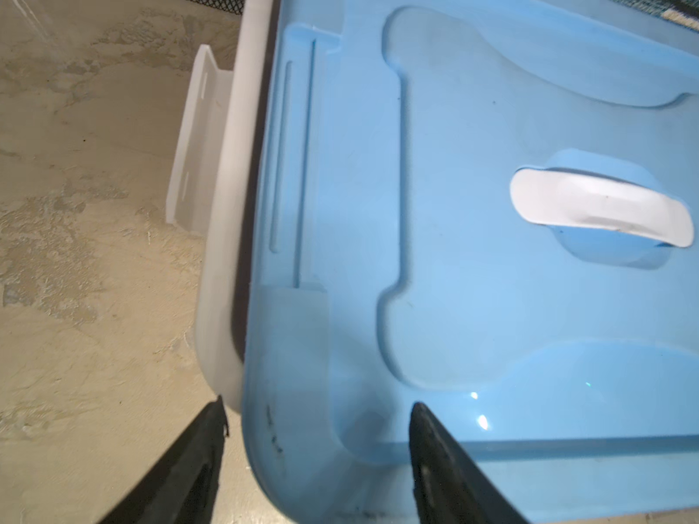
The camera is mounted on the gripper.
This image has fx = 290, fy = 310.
To tow the white handle toward the nearer side edge of the picture, do you pull it left? no
Scanning the photo from top to bottom, do you reach the white handle before the blue lid? yes
With a gradient filter shading the lower part of the frame, which of the blue lid or the white handle receives heavier shading? the blue lid
If you cut the photo in half but wanted to keep the white handle, which half would you keep, right or left? right
